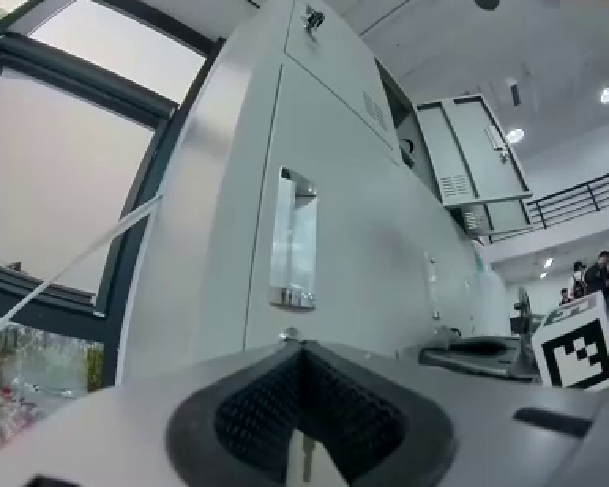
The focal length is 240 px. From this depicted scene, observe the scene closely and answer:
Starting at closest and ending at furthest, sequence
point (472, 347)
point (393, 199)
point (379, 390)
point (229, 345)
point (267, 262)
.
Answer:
point (379, 390)
point (229, 345)
point (267, 262)
point (472, 347)
point (393, 199)

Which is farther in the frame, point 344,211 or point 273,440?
point 344,211

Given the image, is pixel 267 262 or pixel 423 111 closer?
pixel 267 262

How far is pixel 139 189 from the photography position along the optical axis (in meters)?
0.698

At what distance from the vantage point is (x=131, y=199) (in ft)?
2.251

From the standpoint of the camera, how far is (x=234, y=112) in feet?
0.591

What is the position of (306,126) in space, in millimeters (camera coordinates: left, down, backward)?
(-3, -119, -225)

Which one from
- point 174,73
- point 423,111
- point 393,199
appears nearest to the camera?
point 393,199

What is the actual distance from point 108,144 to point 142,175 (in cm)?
25.8

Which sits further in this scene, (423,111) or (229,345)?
(423,111)

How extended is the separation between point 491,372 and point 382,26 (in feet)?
6.487

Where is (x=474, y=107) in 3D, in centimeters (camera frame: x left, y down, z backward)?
(-58.3, -45.6, -64.0)

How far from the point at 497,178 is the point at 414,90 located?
5.289 feet

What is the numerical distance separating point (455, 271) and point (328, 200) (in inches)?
17.07

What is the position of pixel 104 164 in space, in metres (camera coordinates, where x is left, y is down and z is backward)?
(0.767, -0.296, -0.719)

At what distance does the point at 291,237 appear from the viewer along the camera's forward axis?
172 millimetres

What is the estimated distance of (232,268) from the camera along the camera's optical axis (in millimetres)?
134

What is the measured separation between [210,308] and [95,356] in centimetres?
75.3

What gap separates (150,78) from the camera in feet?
2.873

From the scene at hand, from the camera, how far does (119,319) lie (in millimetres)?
563

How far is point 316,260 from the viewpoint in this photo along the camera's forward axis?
185mm

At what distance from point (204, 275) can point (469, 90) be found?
8.208ft

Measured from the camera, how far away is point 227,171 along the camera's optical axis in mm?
148
